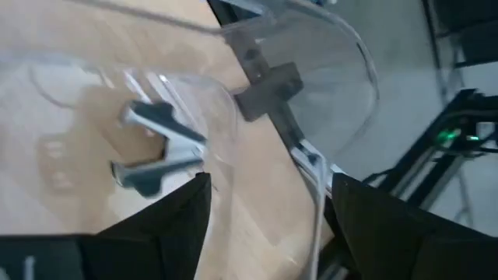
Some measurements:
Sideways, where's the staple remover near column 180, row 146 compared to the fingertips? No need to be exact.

Something like 6 cm left.

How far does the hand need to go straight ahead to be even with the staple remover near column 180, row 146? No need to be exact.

I'd say 6 cm.

